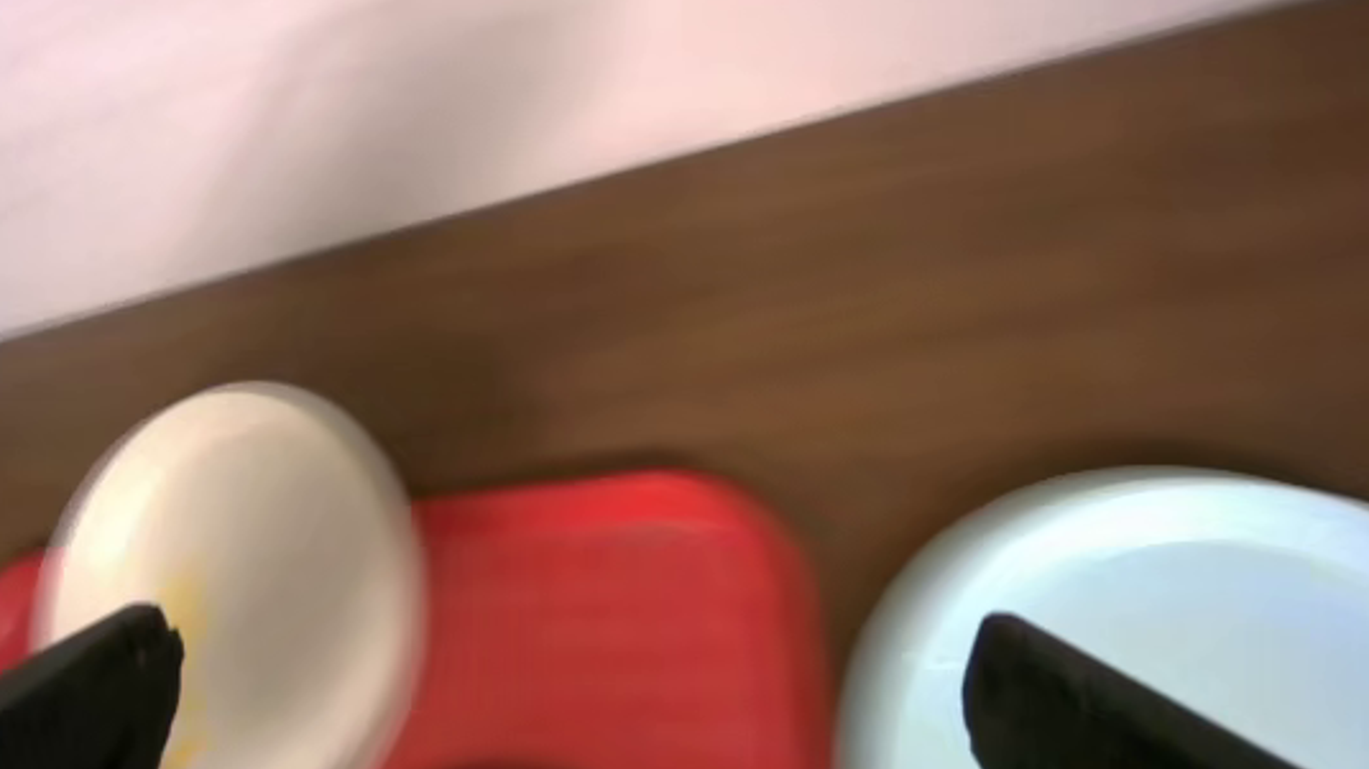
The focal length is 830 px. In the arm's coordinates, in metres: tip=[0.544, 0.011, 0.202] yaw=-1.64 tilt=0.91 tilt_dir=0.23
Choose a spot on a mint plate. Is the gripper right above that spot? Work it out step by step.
Mint plate: pixel (1140, 634)
Going straight down, the gripper lands at: (794, 701)
Offset right in the picture ~ 0.102 m
Offset up in the picture ~ 0.017 m
Picture right, in the arm's axes = (cos(yaw), sin(yaw)) = (cos(-1.64), sin(-1.64)) = (-0.069, -0.998)
Picture up, in the arm's axes = (-sin(yaw), cos(yaw)) = (0.998, -0.069)
Move = offset right * picture right + offset up * picture up = 0.102 * (-0.069, -0.998) + 0.017 * (0.998, -0.069) = (0.010, -0.103) m
New position = tip + move = (0.544, 0.011) + (0.010, -0.103) = (0.554, -0.092) m
Distance to move = sqrt(0.010**2 + (-0.103)**2) = 0.103 m
Lined up (within 0.02 m)? 0.103 >= 0.02, so no
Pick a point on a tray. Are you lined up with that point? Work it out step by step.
Tray: pixel (614, 622)
Going straight down, the gripper lands at: (794, 701)
Offset right in the picture ~ -0.062 m
Offset up in the picture ~ 0.028 m
Picture right, in the arm's axes = (cos(yaw), sin(yaw)) = (cos(-1.64), sin(-1.64)) = (-0.069, -0.998)
Picture up, in the arm's axes = (-sin(yaw), cos(yaw)) = (0.998, -0.069)
Move = offset right * picture right + offset up * picture up = -0.062 * (-0.069, -0.998) + 0.028 * (0.998, -0.069) = (0.032, 0.060) m
New position = tip + move = (0.544, 0.011) + (0.032, 0.060) = (0.576, 0.071) m
Distance to move = sqrt(0.032**2 + 0.060**2) = 0.068 m
Lined up (within 0.02 m)? 0.068 >= 0.02, so no
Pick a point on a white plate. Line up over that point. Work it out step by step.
White plate: pixel (243, 571)
Going straight down, the gripper lands at: (794, 701)
Offset right in the picture ~ -0.232 m
Offset up in the picture ~ 0.054 m
Picture right, in the arm's axes = (cos(yaw), sin(yaw)) = (cos(-1.64), sin(-1.64)) = (-0.069, -0.998)
Picture up, in the arm's axes = (-sin(yaw), cos(yaw)) = (0.998, -0.069)
Move = offset right * picture right + offset up * picture up = -0.232 * (-0.069, -0.998) + 0.054 * (0.998, -0.069) = (0.070, 0.228) m
New position = tip + move = (0.544, 0.011) + (0.070, 0.228) = (0.614, 0.239) m
Distance to move = sqrt(0.070**2 + 0.228**2) = 0.239 m
Lined up already (within 0.02 m)? 0.239 >= 0.02, so no
